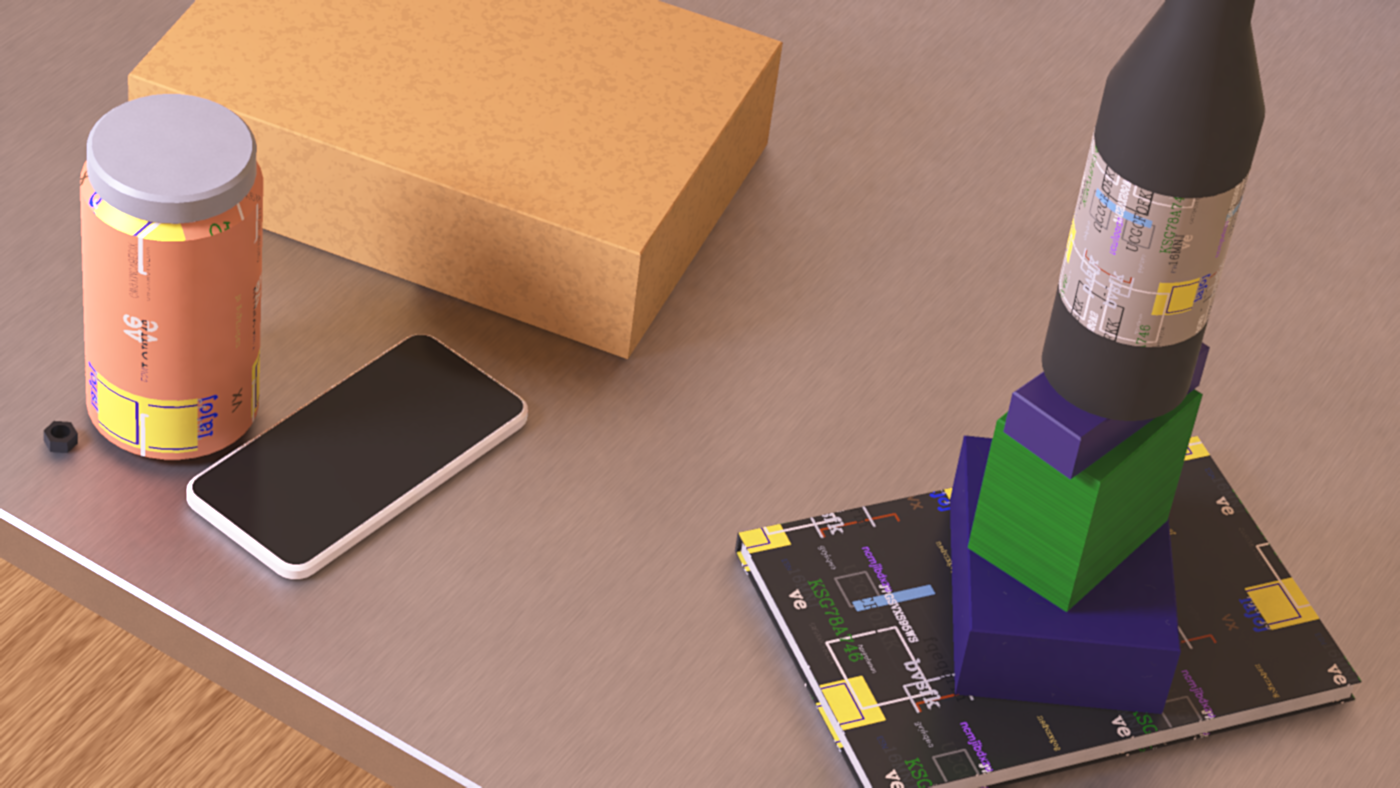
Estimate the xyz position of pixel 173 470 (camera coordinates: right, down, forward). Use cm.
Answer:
(-22.8, 3.3, 147.7)

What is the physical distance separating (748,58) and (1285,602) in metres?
0.370

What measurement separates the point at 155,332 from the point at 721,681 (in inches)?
10.89

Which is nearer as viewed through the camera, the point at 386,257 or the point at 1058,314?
the point at 1058,314

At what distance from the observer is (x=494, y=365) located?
60.83 inches

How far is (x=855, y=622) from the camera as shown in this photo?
1.437 metres

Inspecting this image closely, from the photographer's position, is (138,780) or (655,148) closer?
(655,148)

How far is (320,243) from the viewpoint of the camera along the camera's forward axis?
1586mm

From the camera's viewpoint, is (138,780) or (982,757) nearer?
(982,757)

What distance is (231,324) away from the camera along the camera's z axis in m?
1.435

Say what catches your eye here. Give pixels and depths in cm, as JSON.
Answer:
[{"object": "box", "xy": [490, 140], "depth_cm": 155.8}, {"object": "jar", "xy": [172, 276], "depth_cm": 140.0}]

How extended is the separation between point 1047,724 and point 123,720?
51.65 inches

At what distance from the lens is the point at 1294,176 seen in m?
1.703

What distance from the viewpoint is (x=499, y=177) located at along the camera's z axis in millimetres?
1540

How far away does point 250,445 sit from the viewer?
1.481m

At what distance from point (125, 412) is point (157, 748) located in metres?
1.145

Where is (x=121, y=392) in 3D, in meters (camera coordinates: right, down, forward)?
(-0.246, -0.001, 1.452)

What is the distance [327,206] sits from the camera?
1569 millimetres
